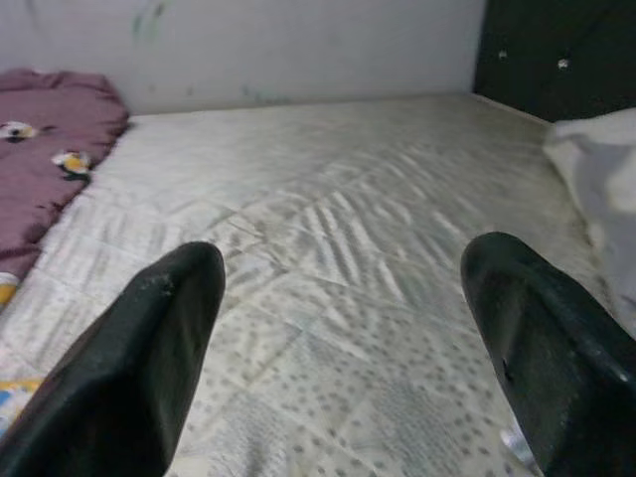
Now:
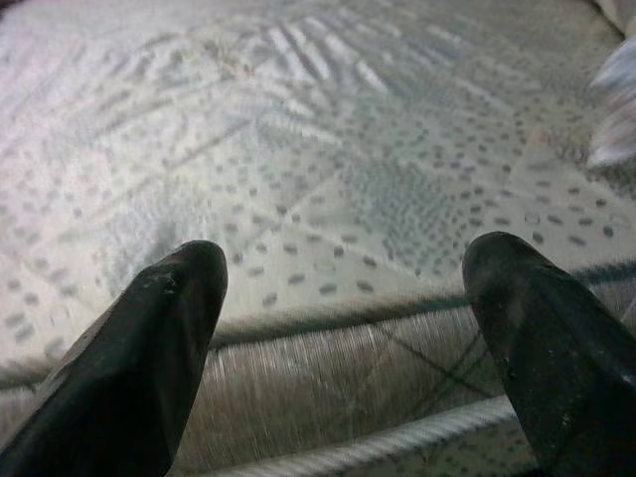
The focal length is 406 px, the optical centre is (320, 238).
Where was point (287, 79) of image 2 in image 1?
[325, 279]
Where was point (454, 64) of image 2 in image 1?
[453, 264]
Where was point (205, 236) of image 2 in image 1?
[282, 456]
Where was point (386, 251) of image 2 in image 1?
out of view
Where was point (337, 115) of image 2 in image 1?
[365, 328]
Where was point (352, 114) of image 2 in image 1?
[376, 327]
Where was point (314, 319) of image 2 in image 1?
out of view
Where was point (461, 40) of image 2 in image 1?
[460, 231]
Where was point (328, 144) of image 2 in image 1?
[360, 362]
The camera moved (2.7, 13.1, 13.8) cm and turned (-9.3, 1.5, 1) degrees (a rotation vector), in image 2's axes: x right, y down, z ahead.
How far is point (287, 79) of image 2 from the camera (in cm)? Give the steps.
In image 1: (325, 279)
Lens distortion: small
With the camera's turn undone = (325, 279) rotated by (9.3, -1.5, -1) degrees = (314, 213)
Shift in y = 213 - 79 = 134 px
Pixels from centre = 213 - 238 = -25 px
Depth = (focal length · move down - pixels from centre · move ahead) / shift = (406 · 13.1 - (-25) · 13.8) / 134 = (5318.6 - (-345)) / 134 = 5663.6 / 134 = 42.3 cm
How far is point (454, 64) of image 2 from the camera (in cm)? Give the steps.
In image 1: (453, 264)
Lens distortion: small
With the camera's turn undone = (453, 264) rotated by (9.3, -1.5, -1) degrees = (442, 196)
Shift in y = 196 - 64 = 132 px
Pixels from centre = 196 - 238 = -42 px
Depth = (focal length · move down - pixels from centre · move ahead) / shift = (406 · 13.1 - (-42) · 13.8) / 132 = (5318.6 - (-579.6)) / 132 = 5898.2 / 132 = 44.7 cm
